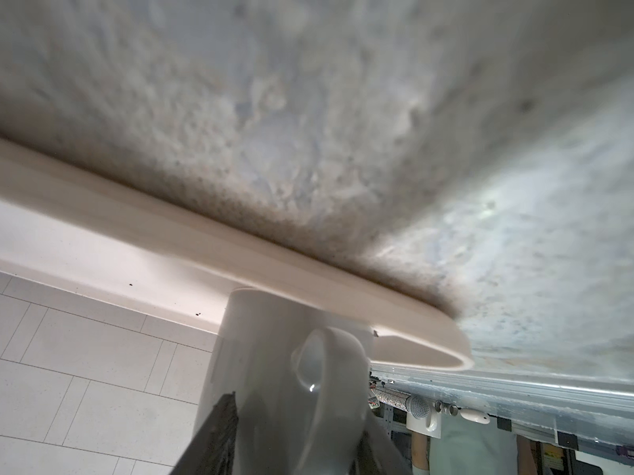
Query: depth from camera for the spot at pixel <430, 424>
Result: 68.3 cm
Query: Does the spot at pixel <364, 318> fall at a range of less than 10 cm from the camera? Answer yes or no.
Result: yes
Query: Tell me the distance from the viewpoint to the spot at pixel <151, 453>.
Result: 56.6 cm
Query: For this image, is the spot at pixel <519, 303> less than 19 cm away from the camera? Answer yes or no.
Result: yes
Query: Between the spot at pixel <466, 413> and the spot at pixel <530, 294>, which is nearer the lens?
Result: the spot at pixel <530, 294>
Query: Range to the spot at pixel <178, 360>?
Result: 64.6 cm
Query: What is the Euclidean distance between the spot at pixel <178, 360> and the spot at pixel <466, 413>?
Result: 72.3 cm
